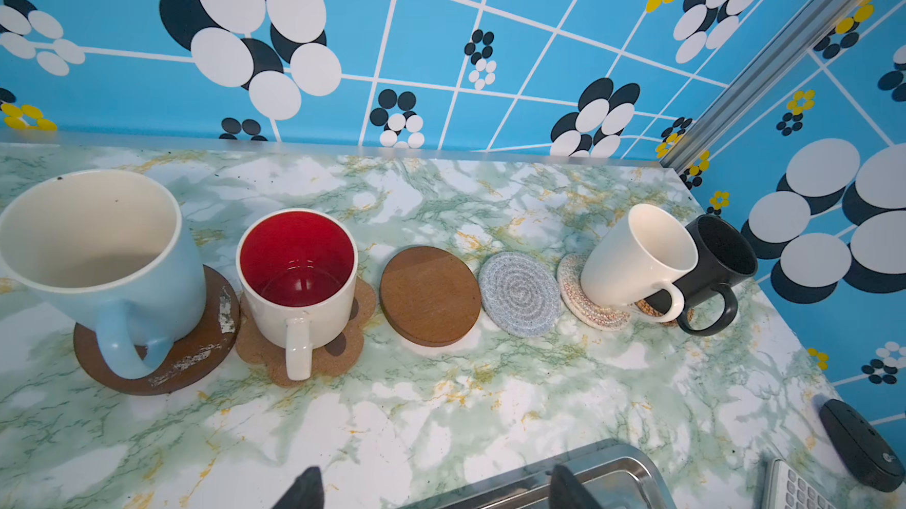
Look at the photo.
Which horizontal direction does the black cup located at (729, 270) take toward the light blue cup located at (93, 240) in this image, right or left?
left
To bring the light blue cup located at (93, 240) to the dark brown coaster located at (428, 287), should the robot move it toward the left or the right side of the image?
right
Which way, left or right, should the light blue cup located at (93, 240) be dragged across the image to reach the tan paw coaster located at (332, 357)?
right
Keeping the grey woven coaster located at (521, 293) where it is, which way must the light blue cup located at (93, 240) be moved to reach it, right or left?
right
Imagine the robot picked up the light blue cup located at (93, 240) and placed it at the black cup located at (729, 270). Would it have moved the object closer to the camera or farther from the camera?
farther
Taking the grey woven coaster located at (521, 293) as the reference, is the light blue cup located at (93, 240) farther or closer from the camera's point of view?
closer
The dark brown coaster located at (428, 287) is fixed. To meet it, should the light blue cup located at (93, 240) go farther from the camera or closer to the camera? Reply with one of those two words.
farther
